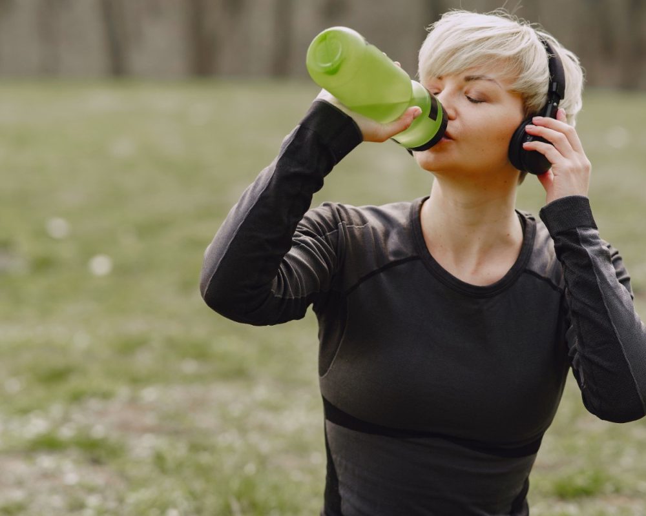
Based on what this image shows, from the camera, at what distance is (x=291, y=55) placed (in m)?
10.6

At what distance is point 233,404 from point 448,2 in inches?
301

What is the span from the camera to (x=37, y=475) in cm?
323

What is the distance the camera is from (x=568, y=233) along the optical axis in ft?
5.72

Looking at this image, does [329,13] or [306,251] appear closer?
[306,251]

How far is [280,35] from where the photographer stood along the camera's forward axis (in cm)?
1038

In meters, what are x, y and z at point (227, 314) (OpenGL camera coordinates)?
(-0.19, -0.12, -1.68)

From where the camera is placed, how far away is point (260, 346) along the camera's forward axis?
4.62m

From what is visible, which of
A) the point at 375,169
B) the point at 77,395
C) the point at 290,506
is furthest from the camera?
the point at 375,169

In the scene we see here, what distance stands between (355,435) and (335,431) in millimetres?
70

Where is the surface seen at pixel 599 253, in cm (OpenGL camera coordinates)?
(58, 1, -173)

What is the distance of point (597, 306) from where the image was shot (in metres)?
1.71

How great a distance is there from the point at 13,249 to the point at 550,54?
4.79 metres

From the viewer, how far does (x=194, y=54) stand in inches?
412

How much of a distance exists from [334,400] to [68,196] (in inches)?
208

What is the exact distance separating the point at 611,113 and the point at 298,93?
3.64 meters

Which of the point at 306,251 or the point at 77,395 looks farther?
the point at 77,395

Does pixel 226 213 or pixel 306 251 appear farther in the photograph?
pixel 226 213

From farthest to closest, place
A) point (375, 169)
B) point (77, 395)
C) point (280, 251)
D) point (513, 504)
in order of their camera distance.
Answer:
point (375, 169) > point (77, 395) > point (513, 504) > point (280, 251)

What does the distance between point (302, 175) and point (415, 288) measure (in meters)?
0.42

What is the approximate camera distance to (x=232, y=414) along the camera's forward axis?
12.6 feet

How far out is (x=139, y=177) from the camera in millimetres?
7148

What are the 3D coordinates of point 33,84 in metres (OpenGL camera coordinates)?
(-3.55, 2.13, -10.06)
